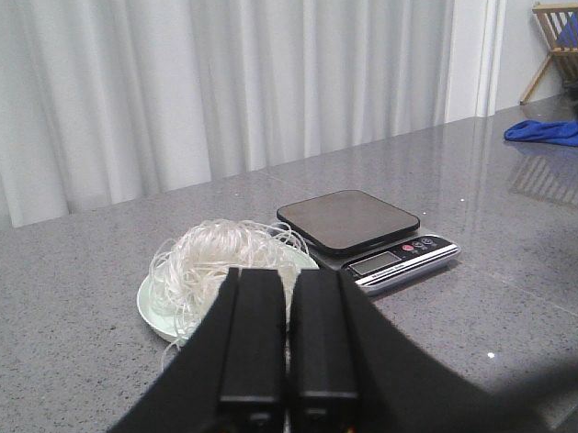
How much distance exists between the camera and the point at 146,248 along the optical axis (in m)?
0.594

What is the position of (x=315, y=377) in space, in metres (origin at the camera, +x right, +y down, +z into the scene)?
(0.005, 0.028, 0.079)

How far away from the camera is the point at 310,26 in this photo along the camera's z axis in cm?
85.3

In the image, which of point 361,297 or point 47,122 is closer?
point 361,297

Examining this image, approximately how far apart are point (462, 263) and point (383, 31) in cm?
66.1

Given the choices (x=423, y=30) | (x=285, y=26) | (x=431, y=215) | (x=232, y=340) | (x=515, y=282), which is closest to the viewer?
(x=232, y=340)

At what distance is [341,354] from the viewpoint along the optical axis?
0.085m

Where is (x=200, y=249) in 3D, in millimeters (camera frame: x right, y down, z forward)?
(-81, 30, 418)

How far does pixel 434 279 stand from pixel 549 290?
10.9 centimetres

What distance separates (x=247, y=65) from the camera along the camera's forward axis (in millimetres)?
810

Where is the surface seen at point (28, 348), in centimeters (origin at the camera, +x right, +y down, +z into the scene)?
(-23.7, 11.9, 41.8)

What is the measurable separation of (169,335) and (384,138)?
0.792 m

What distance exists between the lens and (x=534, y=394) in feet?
1.113

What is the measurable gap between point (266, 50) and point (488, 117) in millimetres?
675

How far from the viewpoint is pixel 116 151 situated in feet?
2.382

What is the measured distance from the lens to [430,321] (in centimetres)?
42.2

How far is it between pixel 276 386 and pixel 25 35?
0.719 metres

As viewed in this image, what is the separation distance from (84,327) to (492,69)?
3.712 feet

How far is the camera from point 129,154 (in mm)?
748

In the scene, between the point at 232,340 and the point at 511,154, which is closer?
the point at 232,340

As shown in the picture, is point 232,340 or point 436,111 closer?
point 232,340

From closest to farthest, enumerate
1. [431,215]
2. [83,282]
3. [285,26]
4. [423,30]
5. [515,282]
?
[515,282] → [83,282] → [431,215] → [285,26] → [423,30]

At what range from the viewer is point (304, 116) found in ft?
3.036
